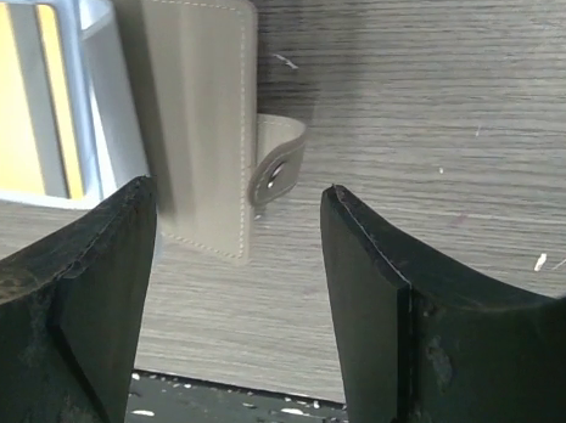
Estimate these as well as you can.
Along the tool's pointing axis, how far past the tip is the card holder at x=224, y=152?
0.047 m
Give the lateral move that would center the gripper on the card holder.
Left by 0.006 m
